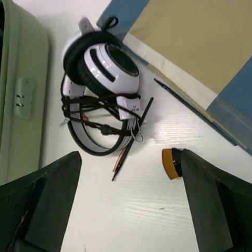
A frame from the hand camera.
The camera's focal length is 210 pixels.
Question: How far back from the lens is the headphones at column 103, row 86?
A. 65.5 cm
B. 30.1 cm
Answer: B.

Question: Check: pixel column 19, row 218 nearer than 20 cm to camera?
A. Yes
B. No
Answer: A.

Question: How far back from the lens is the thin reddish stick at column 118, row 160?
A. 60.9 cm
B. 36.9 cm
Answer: B.

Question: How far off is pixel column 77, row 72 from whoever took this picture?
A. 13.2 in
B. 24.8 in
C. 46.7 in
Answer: A.

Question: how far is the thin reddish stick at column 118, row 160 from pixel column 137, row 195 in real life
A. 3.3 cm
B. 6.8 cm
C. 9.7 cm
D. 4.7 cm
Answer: B.

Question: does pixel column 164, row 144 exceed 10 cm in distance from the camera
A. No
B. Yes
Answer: B.

